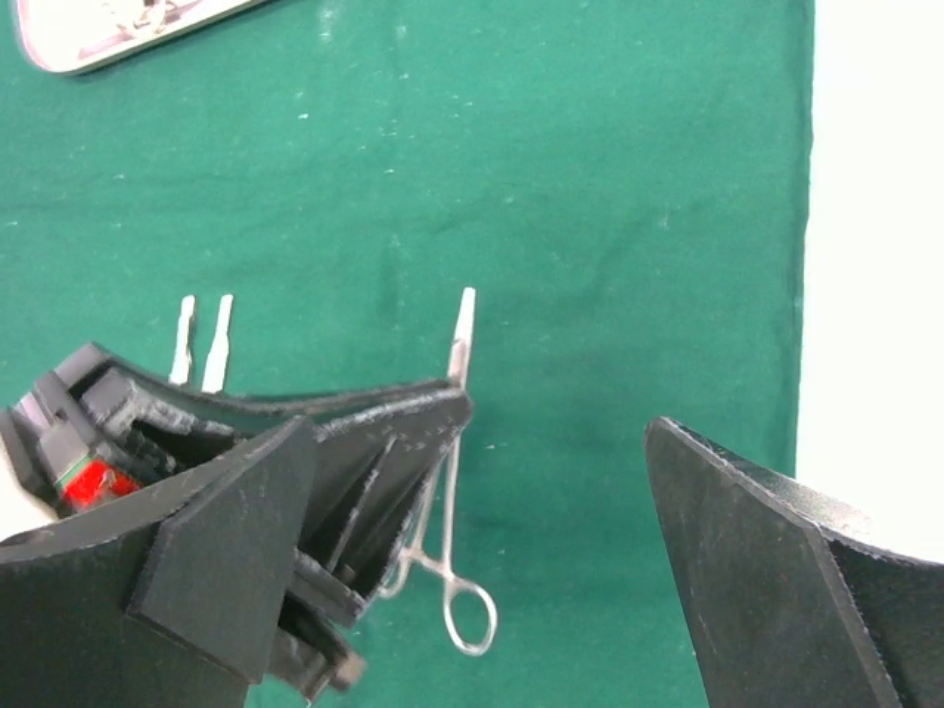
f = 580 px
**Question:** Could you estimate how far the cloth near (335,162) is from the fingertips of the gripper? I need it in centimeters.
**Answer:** Around 20.6 centimetres.

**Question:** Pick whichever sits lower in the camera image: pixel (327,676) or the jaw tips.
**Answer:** Pixel (327,676).

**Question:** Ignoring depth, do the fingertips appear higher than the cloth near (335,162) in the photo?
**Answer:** No.

